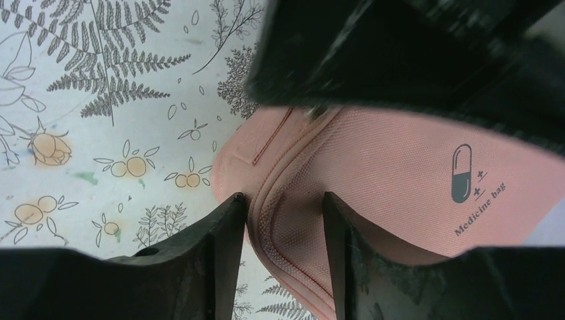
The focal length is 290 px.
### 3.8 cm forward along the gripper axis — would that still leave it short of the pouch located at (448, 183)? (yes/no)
No.

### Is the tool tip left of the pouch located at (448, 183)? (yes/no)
Yes.

